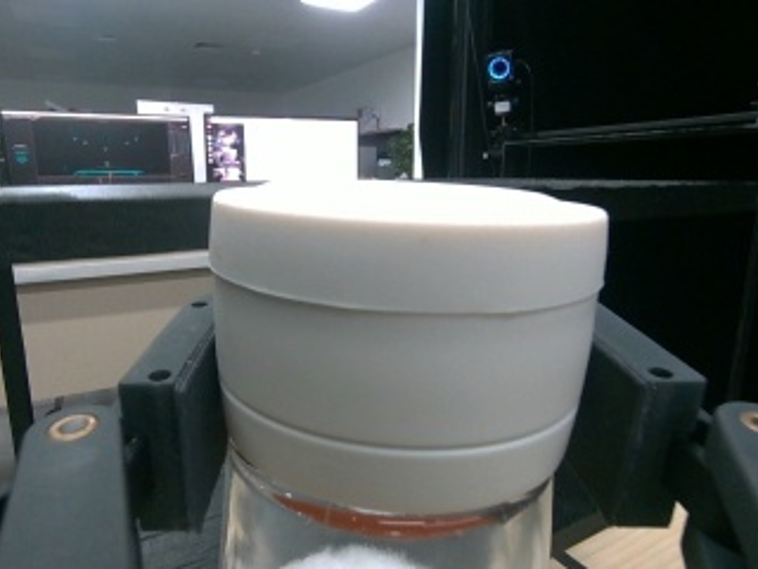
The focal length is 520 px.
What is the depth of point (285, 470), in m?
0.067
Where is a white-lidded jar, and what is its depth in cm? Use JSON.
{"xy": [406, 295], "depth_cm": 5.7}
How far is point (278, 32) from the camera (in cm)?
430.0
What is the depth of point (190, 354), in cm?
7.7
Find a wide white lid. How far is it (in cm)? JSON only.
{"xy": [368, 245], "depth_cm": 5.6}
